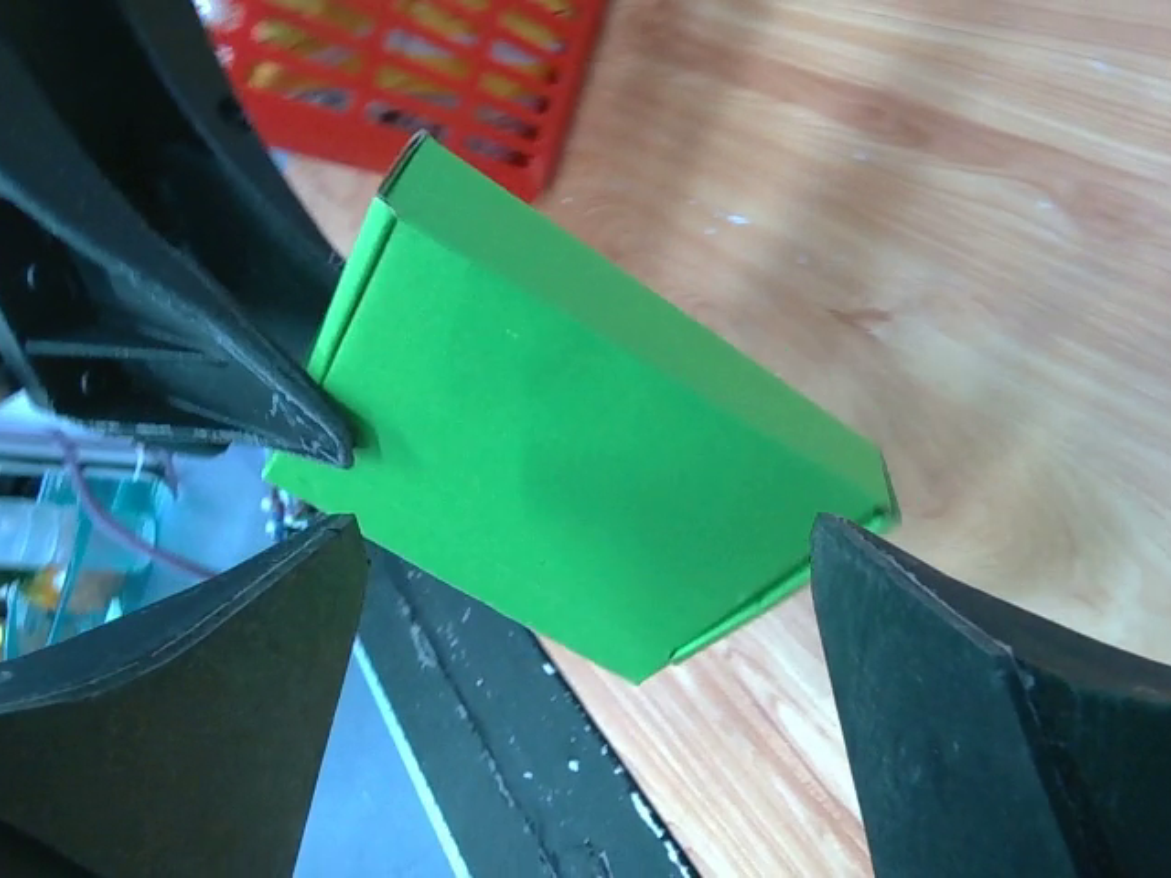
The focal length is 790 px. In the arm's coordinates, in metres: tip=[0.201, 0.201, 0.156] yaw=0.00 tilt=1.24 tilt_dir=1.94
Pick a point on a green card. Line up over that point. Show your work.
Green card: pixel (597, 471)
Where the gripper would land: (719, 541)
Gap right in the picture ≈ -0.014 m
Gap up in the picture ≈ 0.016 m
Picture right, in the arm's axes = (cos(yaw), sin(yaw)) = (cos(0.00), sin(0.00)) = (1.000, 0.000)
Picture up, in the arm's axes = (-sin(yaw), cos(yaw)) = (0.000, 1.000)
Move = gap right × picture right + gap up × picture up = -0.014 × (1.000, 0.000) + 0.016 × (0.000, 1.000) = (-0.014, 0.016) m
Target = tip + move = (0.201, 0.201) + (-0.014, 0.016) = (0.187, 0.217) m
Length of the move = √((-0.014)² + 0.016²) = 0.021 m
Already lined up (within 0.02 m)? 0.021 ≥ 0.02, so no
